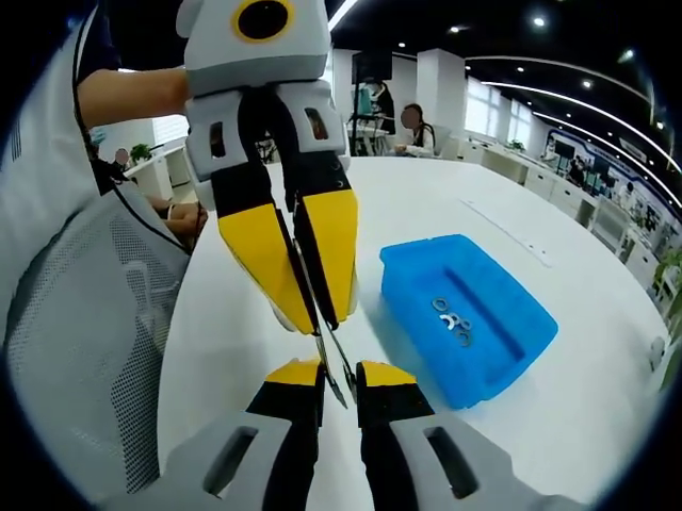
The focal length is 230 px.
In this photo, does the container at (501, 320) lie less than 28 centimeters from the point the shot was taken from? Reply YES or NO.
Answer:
YES.
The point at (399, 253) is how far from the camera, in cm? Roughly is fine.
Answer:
Approximately 23 centimeters.
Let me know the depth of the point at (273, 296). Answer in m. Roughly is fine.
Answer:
Approximately 0.07 meters.
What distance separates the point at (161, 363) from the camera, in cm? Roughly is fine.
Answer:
Approximately 18 centimeters.
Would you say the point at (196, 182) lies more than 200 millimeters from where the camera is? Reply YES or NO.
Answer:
NO.
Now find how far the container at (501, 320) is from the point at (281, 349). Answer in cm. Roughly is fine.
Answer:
Approximately 23 centimeters.
